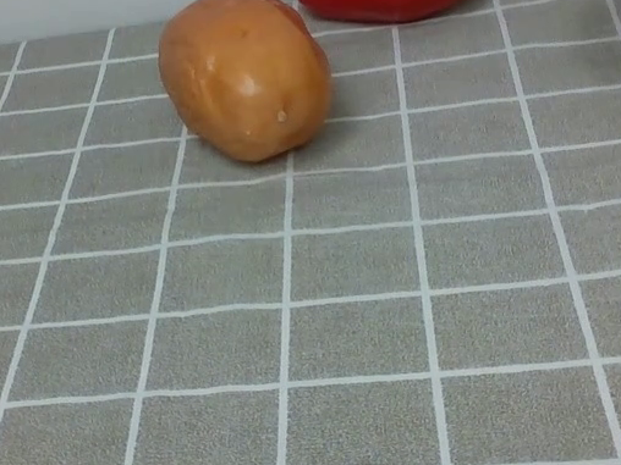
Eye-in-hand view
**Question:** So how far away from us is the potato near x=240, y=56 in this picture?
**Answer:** around 409 mm

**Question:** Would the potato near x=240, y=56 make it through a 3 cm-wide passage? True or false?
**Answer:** false

